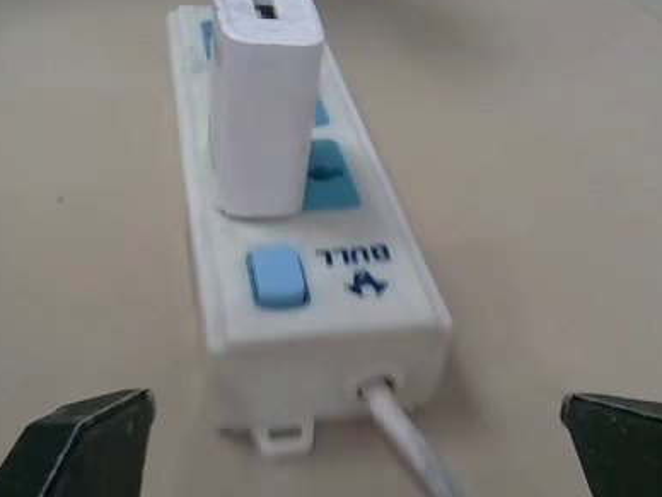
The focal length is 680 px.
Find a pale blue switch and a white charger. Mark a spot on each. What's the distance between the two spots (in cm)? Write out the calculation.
Pale blue switch: pixel (275, 270), depth: about 16.6 cm
White charger: pixel (268, 29), depth: about 15.8 cm
Gap across the image: about 5.6 cm
Depth gap = 16.6 - 15.8 = 0.8 cm
Distance = sqrt(gap across the image^2 + depth gap^2) = sqrt(5.6^2 + 0.8^2) = 5.7 cm
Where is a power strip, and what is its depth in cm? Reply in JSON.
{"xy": [321, 303], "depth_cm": 16.4}
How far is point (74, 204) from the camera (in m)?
0.233
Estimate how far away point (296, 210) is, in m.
0.184
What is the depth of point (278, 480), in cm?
17.0
